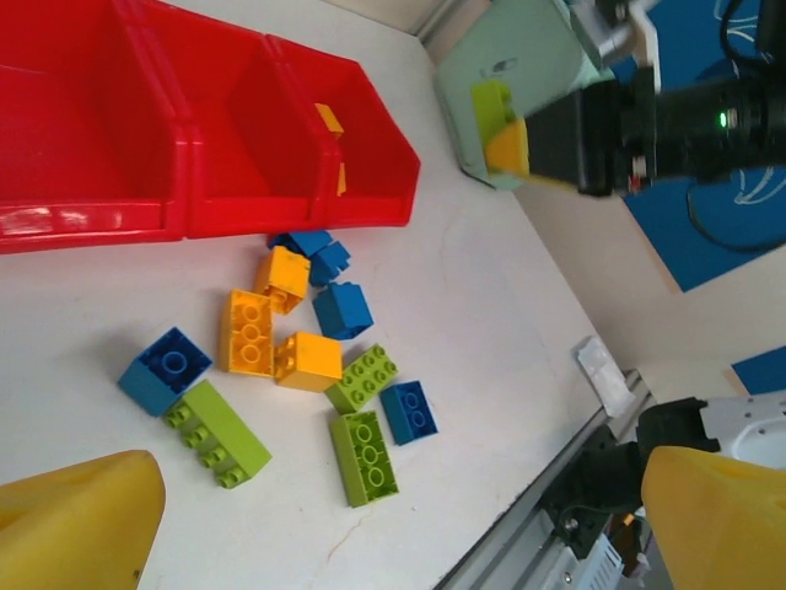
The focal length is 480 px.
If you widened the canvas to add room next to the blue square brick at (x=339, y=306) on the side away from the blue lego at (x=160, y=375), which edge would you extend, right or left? Right.
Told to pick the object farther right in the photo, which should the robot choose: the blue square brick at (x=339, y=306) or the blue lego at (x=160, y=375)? The blue square brick.
